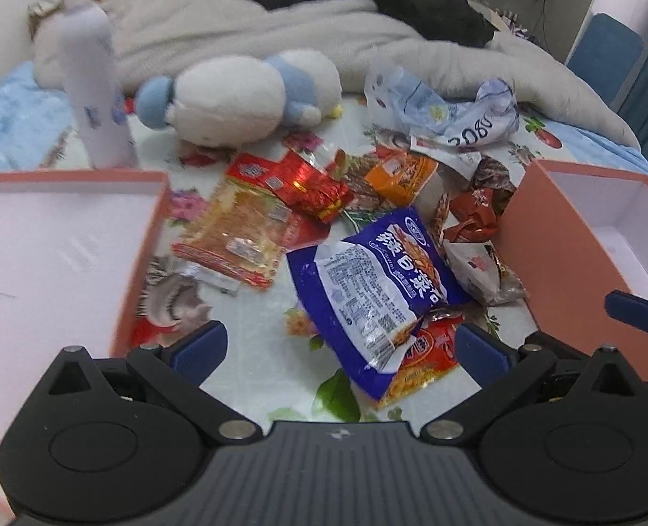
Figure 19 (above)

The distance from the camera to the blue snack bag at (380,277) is 27.2 cm.
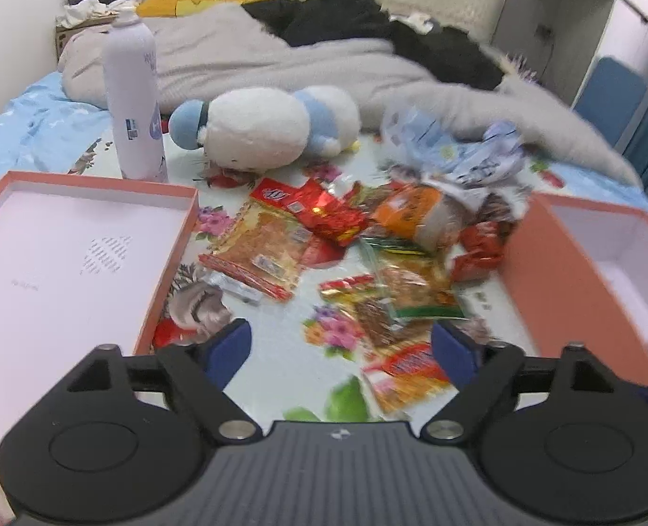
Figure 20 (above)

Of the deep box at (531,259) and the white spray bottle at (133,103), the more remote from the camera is the deep box.
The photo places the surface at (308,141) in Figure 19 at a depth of 44.5 cm.
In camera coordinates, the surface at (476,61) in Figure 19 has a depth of 57.6 cm.
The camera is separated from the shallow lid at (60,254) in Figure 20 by 30.8 cm.
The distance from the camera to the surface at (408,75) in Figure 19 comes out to 50.2 cm.
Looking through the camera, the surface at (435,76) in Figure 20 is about 72.9 cm away.
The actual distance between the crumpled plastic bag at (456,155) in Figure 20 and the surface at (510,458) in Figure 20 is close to 57.3 cm.
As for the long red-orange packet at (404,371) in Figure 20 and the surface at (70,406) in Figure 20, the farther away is the long red-orange packet at (404,371) in Figure 20.
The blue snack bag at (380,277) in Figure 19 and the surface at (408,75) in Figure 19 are 40.0 cm apart.
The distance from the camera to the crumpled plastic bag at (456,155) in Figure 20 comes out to 54.4 cm.
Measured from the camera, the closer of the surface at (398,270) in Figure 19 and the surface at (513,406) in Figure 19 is the surface at (513,406) in Figure 19.
